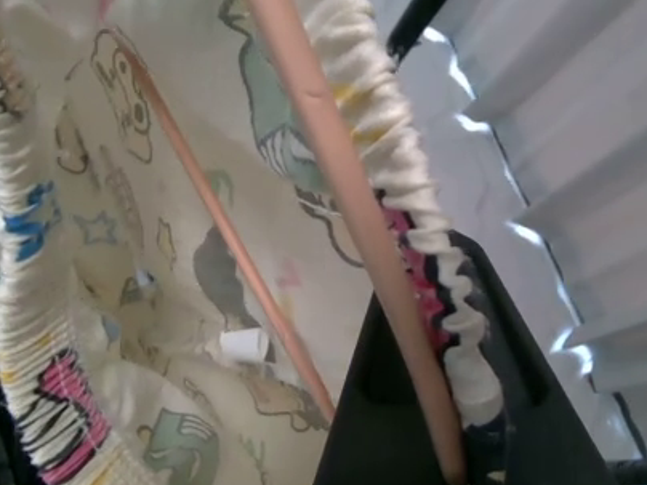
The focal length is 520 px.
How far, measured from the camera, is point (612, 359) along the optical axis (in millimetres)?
1327

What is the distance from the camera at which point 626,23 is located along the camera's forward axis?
3.726 feet

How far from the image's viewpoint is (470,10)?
61.32 inches

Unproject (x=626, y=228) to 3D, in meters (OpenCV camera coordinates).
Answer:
(0.791, -0.039, 1.274)

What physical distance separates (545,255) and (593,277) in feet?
0.525

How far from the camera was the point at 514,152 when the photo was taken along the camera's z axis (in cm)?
155.4

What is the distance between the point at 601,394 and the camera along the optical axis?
1.352 m

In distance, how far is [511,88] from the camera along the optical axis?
1481mm

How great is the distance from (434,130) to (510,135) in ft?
0.765

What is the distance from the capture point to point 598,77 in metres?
1.237

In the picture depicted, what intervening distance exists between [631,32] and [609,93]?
0.145 meters

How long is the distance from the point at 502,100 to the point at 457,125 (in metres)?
0.159

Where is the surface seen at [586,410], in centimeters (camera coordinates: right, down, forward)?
(71.3, 45.7, 132.1)

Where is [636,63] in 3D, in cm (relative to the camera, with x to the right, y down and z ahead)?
(72.8, -42.1, 114.1)

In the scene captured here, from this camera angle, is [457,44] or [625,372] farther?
[457,44]

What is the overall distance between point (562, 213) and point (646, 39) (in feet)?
1.649

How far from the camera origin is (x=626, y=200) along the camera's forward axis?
1.262m

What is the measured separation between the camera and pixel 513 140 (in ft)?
5.085

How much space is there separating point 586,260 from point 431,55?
82.4 cm
